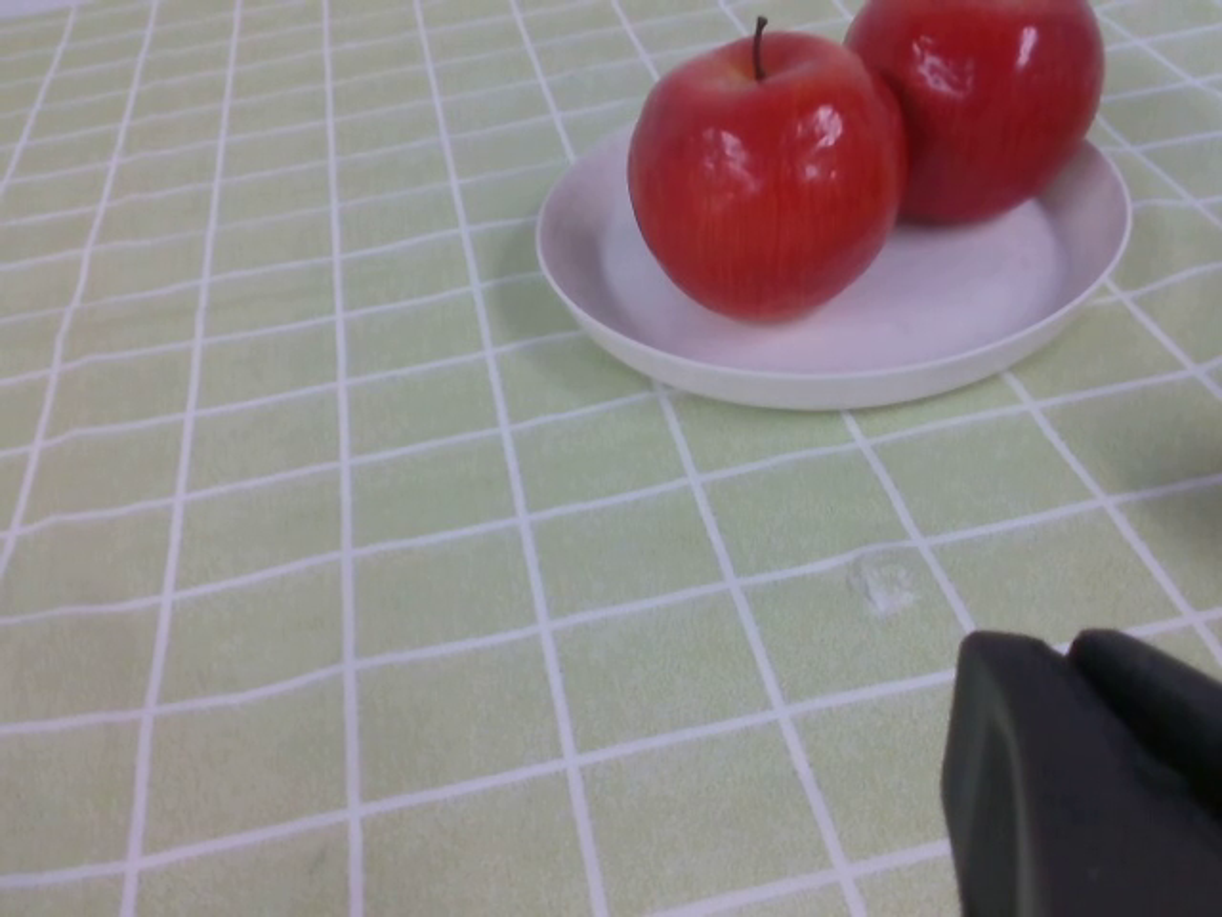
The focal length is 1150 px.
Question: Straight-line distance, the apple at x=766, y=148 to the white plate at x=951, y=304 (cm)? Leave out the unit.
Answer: 8.8

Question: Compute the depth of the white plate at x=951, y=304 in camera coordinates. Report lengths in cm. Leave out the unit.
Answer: 35.4

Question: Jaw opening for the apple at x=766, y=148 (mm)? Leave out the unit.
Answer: 78

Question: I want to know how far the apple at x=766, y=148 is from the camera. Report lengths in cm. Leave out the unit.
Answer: 30.3

